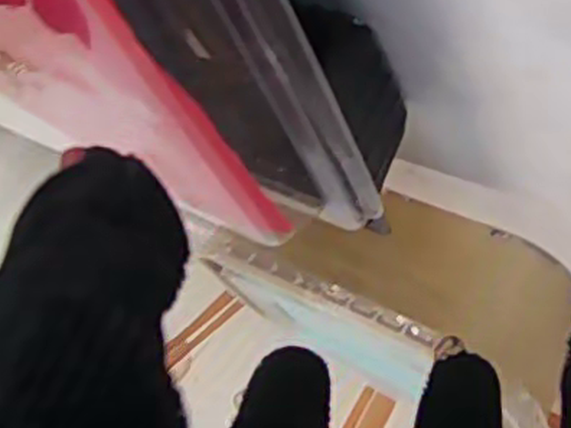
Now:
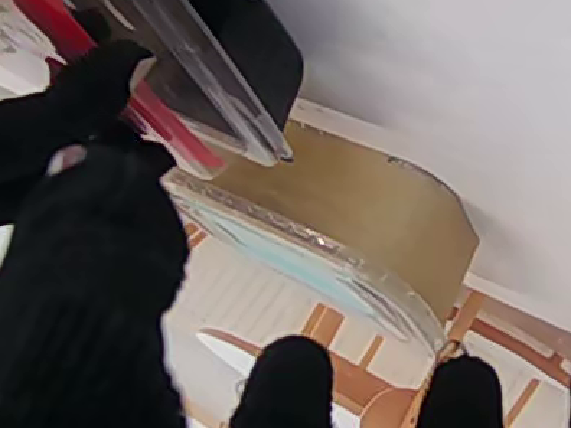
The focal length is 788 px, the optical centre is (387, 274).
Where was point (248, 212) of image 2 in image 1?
[324, 294]
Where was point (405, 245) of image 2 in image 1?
[511, 335]
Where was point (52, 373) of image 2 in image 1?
on the gripper
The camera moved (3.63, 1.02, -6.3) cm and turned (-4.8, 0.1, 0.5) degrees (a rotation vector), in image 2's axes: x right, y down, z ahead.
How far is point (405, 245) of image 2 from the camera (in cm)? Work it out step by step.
Same point in image 1: (511, 335)
Lens distortion: small
With the camera's turn undone = (511, 335) rotated by (4.8, -0.1, -0.5) degrees = (509, 268)
Disparity in x = 509 − 405 = 104 px
Pixels from centre = 509 − 387 = 122 px
Depth = (focal length × move right − pixels from centre × move ahead) / disparity = (788 × 3.63 − 122 × (-6.3)) / 104 = (2860.44 − (-768.6)) / 104 = 3629.04 / 104 = 34.9 cm
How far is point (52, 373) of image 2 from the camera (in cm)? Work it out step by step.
Same point in image 1: it moves with the camera, so can't triangulate
Depth ≈ 6.9 cm
